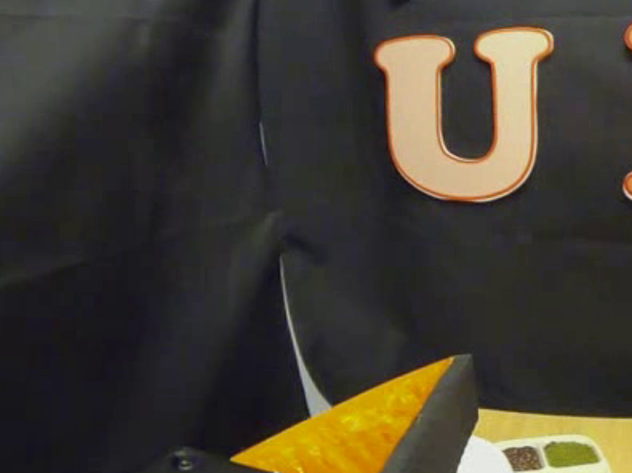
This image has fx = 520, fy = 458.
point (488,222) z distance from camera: 0.78 metres
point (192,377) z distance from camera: 0.95 metres
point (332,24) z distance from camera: 0.95 metres
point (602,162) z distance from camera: 0.63 metres
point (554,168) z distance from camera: 0.68 metres
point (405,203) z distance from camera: 0.90 metres
